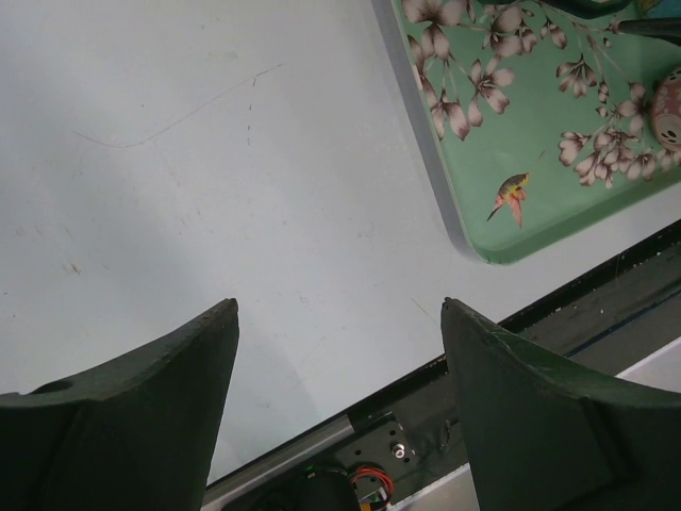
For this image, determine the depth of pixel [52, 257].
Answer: 32.4 centimetres
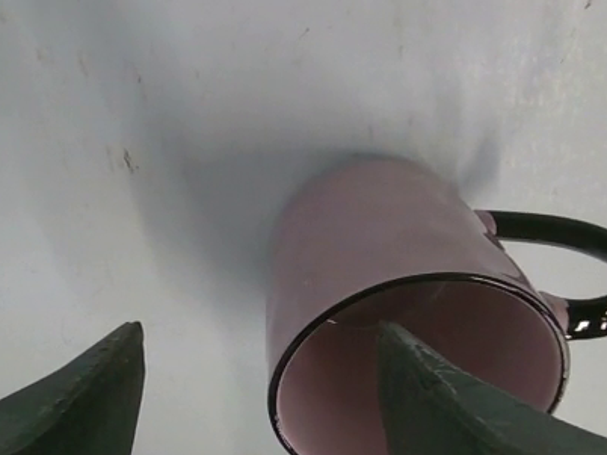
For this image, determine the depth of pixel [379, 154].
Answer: 23.2 centimetres
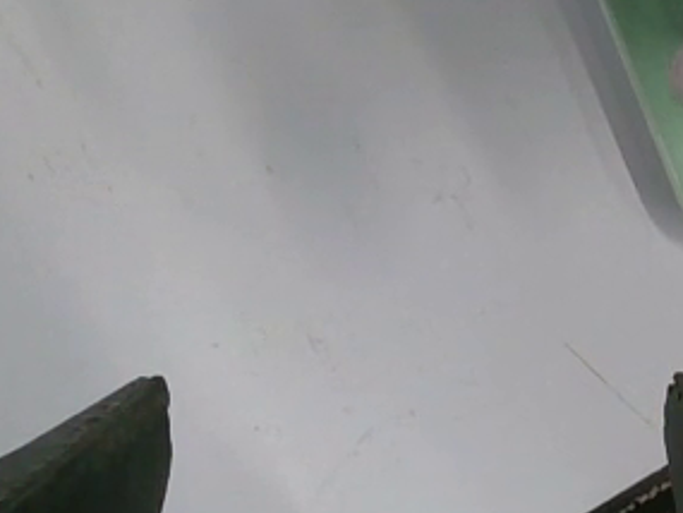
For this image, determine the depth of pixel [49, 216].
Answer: 36.5 centimetres
